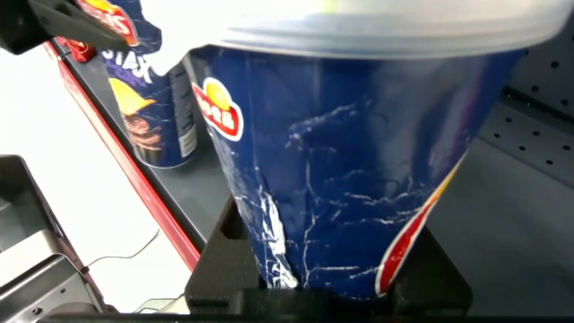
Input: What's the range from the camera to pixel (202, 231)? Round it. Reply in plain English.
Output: Roughly 30 cm from the viewpoint.
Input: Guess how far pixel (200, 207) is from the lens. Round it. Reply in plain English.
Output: Estimated at 32 cm.
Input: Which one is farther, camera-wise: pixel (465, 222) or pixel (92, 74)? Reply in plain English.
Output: Pixel (92, 74), by depth.
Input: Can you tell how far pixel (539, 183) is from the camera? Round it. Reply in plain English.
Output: Close to 30 cm.
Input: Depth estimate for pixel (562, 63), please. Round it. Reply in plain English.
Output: I'd say 26 cm.
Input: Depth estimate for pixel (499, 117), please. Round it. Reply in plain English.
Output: Approximately 31 cm.
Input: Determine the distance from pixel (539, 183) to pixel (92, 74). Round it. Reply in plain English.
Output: Looks like 63 cm.
